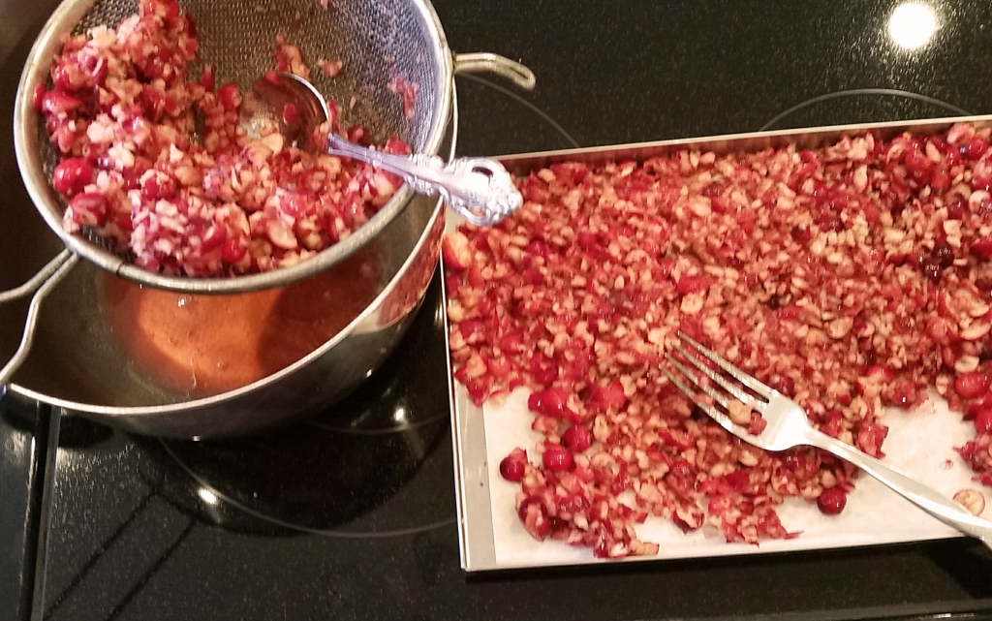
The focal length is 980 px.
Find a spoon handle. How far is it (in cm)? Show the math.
Location: (447, 178)
Edge pixels: (327, 140), (522, 204)
Size in pixels = √((522 − 327)² + (204 − 140)²) = 205 px
True size ≈ 10.0 cm
Depth = focal length × true size / size in pixels = 980 × 10.0 / 205 = 47.8 cm
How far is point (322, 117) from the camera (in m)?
0.676
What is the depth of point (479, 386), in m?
0.617
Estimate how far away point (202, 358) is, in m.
0.616
